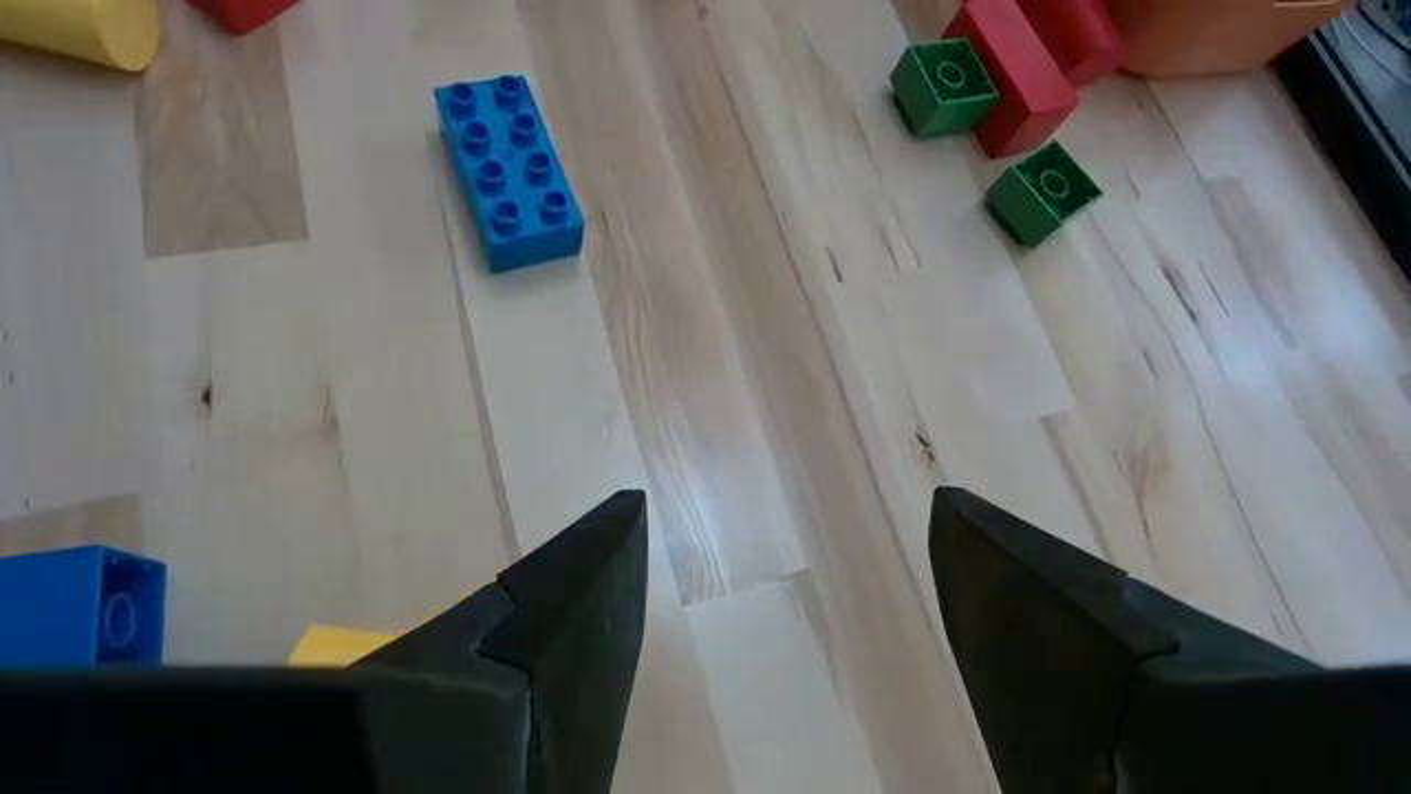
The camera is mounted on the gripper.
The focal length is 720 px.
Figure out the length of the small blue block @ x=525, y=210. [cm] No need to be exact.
approximately 7 centimetres
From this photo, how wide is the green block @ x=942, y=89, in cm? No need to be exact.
approximately 4 centimetres
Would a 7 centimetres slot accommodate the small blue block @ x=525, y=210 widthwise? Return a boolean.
true
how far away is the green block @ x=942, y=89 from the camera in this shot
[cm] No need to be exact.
approximately 30 centimetres
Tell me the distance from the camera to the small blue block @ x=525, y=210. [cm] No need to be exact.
approximately 23 centimetres
